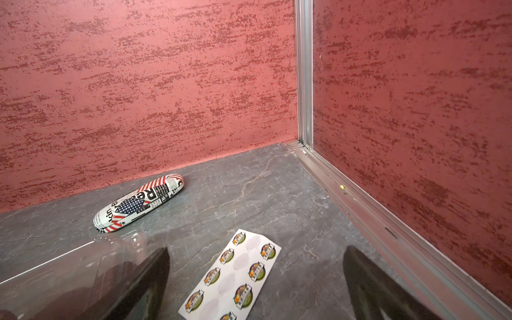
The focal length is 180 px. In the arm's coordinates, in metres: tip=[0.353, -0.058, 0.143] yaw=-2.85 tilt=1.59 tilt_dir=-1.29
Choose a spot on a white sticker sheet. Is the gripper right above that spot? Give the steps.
White sticker sheet: at (236, 276)
Spot straight below the gripper: below the picture
Gap right in the picture ≈ -0.044 m
Gap up in the picture ≈ 0.076 m
Picture right, in the arm's axes = (cos(yaw), sin(yaw)) = (cos(-2.85), sin(-2.85)) = (-0.958, -0.287)
Picture up, in the arm's axes = (-sin(yaw), cos(yaw)) = (0.287, -0.958)
Move = gap right · picture right + gap up · picture up = -0.044 · (-0.958, -0.287) + 0.076 · (0.287, -0.958) = (0.064, -0.060) m
New position = tip + move = (0.353, -0.058) + (0.064, -0.060) = (0.417, -0.118) m
Length of the move = √(0.064² + (-0.060)²) = 0.088 m
Lined up (within 0.02 m)? 0.088 ≥ 0.02, so no
